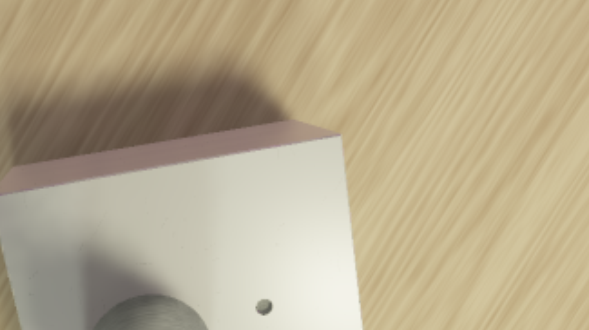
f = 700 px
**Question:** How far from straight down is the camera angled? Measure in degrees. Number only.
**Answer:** 17

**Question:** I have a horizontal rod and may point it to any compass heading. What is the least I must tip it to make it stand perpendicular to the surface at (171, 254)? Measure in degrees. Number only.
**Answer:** 90

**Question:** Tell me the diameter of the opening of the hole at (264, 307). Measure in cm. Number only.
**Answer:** 0.5

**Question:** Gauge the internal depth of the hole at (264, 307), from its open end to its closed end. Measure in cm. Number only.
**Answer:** 0.4

